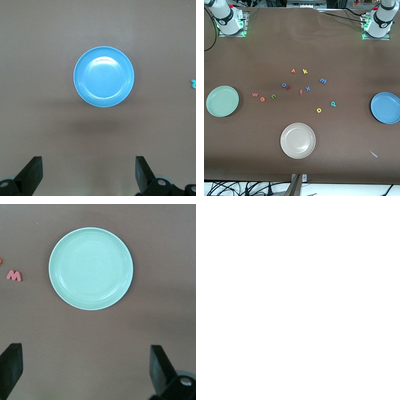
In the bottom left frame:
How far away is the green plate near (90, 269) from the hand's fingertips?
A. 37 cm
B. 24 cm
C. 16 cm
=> A.
